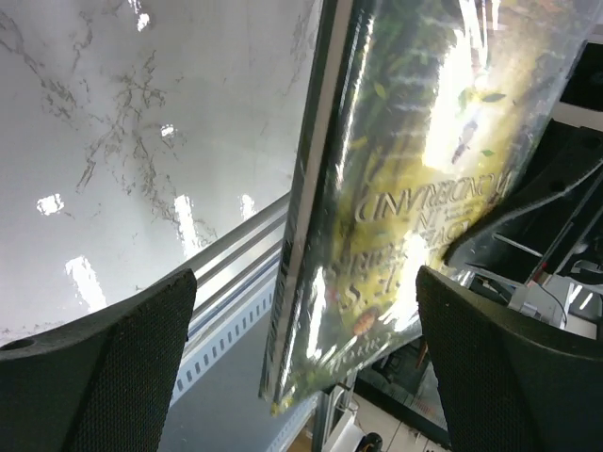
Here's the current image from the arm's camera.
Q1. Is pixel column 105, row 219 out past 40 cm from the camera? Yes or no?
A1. no

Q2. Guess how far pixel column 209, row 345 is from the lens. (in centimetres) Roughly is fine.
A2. I'd say 35 cm.

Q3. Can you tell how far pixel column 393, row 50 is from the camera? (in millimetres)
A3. Close to 101 mm.

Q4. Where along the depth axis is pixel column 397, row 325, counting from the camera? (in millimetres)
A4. I'd say 197 mm.

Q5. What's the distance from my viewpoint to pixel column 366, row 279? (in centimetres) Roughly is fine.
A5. I'd say 15 cm.

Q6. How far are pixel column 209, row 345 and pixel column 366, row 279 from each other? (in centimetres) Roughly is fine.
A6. Best guess: 25 cm.

